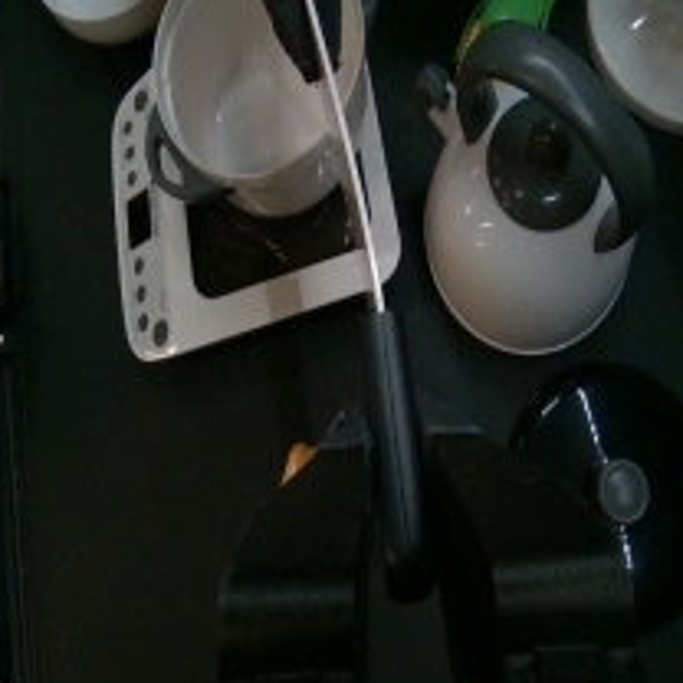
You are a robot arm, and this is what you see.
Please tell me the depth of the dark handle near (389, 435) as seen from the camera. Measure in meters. roughly 0.116 meters
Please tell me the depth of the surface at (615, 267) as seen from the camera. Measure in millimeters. roughly 265 millimeters
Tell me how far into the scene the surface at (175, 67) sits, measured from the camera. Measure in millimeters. roughly 311 millimeters
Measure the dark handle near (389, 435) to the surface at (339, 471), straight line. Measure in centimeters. roughly 1.9 centimeters
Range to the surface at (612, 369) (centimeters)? roughly 29.4 centimeters
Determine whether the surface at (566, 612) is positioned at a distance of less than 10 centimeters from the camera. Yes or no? yes
